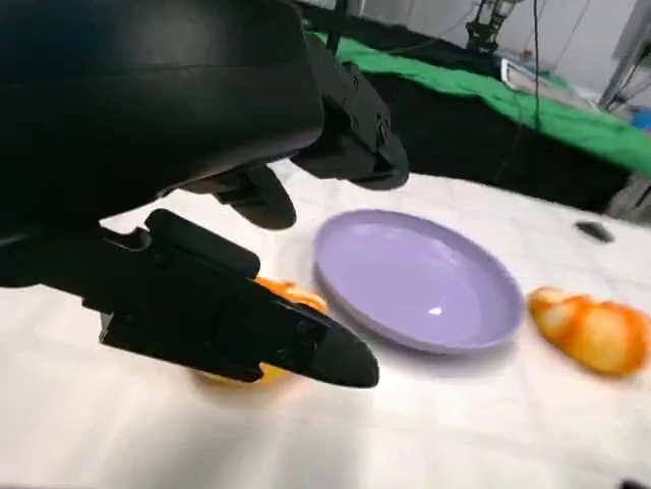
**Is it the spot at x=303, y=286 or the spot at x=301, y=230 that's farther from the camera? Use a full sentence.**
Of the two, the spot at x=303, y=286 and the spot at x=301, y=230, the farther is the spot at x=301, y=230.

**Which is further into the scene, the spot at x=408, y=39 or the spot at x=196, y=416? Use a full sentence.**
Measured from the camera, the farther of the spot at x=408, y=39 and the spot at x=196, y=416 is the spot at x=408, y=39.

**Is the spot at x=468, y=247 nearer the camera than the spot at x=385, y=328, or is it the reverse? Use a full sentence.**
In the comparison between the spot at x=468, y=247 and the spot at x=385, y=328, the closer to the camera is the spot at x=385, y=328.

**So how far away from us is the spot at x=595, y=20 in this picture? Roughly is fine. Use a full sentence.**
From where the picture was taken, the spot at x=595, y=20 is about 157 cm away.

